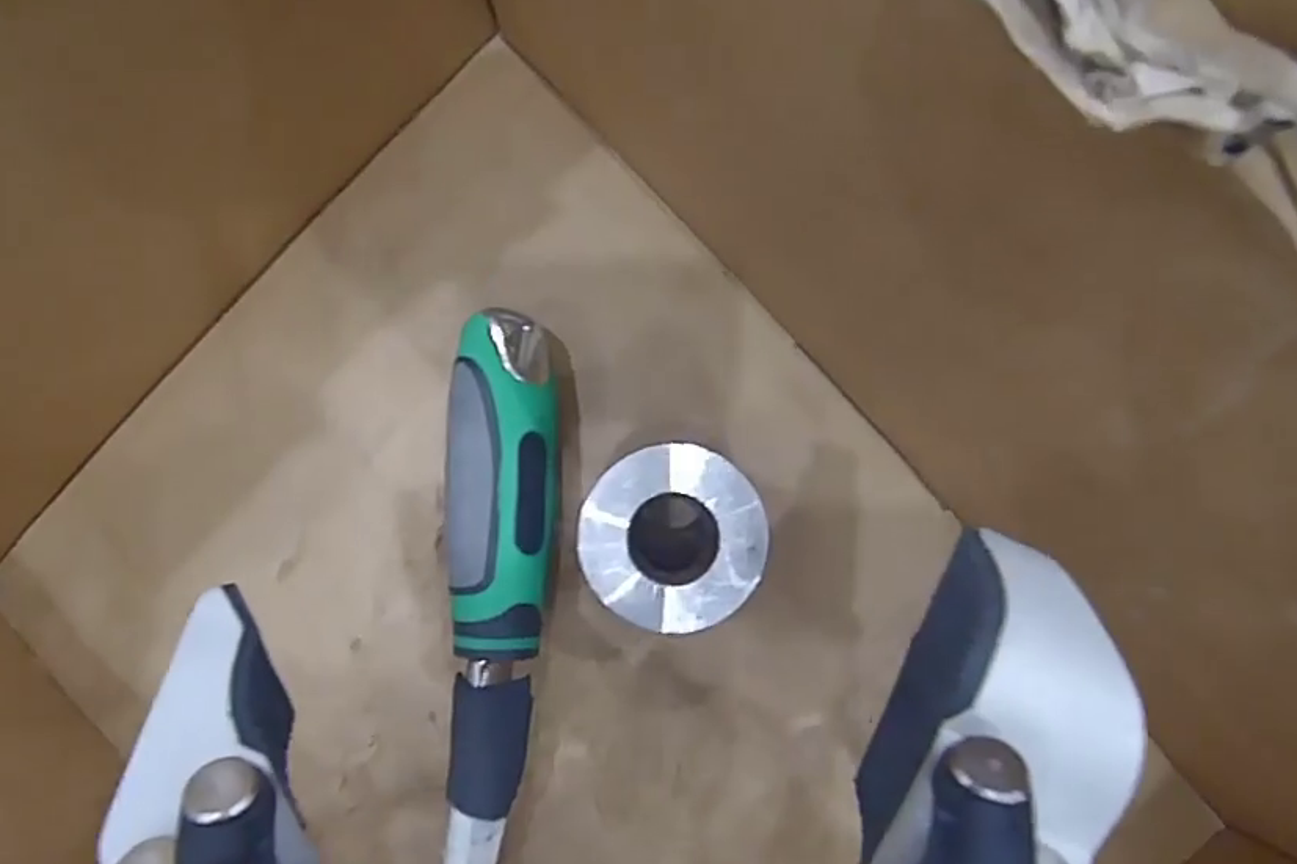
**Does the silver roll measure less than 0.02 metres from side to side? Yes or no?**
No

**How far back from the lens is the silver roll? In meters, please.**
0.199 metres

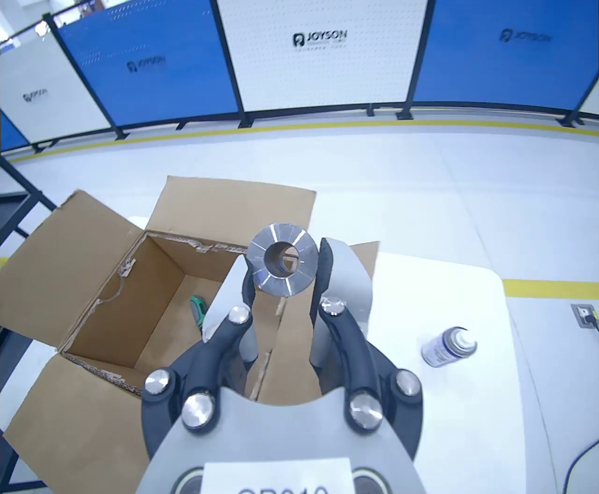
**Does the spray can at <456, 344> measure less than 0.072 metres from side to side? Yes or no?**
Yes

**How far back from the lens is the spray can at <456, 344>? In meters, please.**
0.303 metres

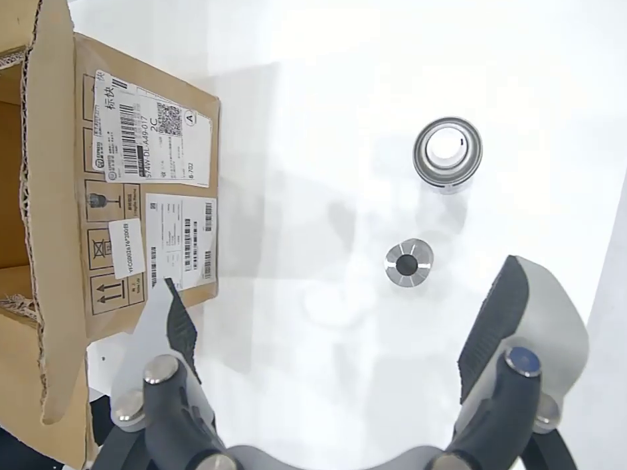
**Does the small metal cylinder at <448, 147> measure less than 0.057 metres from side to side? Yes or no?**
Yes

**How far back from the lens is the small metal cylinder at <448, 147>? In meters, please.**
0.191 metres

